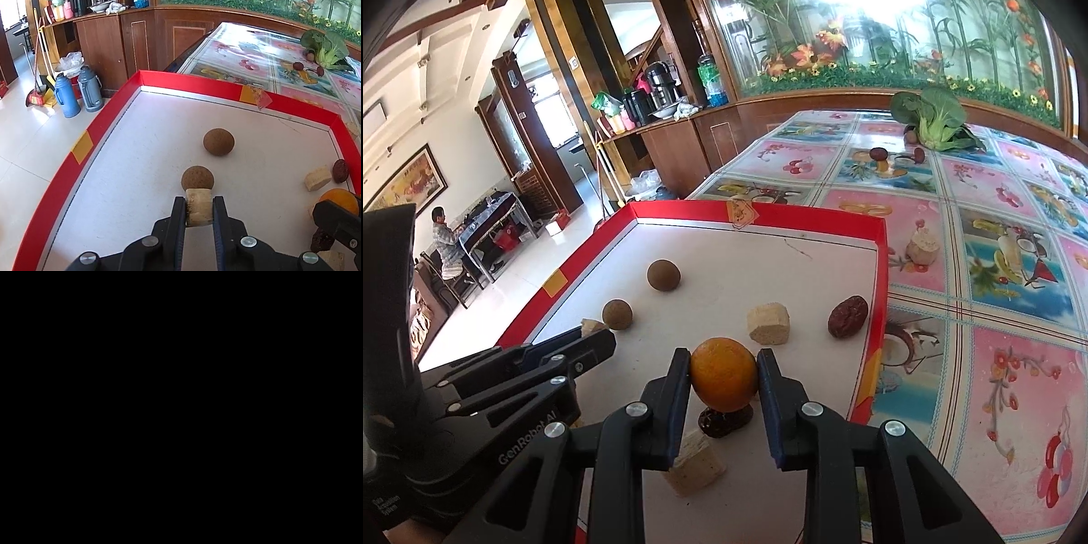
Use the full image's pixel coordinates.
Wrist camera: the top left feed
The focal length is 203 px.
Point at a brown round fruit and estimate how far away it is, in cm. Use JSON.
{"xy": [197, 178], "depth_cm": 13.8}
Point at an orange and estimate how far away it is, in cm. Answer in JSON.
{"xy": [340, 199], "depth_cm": 10.6}
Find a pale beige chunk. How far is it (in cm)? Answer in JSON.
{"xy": [198, 204], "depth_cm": 11.3}
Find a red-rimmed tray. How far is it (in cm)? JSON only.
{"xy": [101, 139], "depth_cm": 17.0}
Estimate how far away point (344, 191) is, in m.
0.109
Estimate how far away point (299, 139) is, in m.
0.209
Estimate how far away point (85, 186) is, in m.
0.144
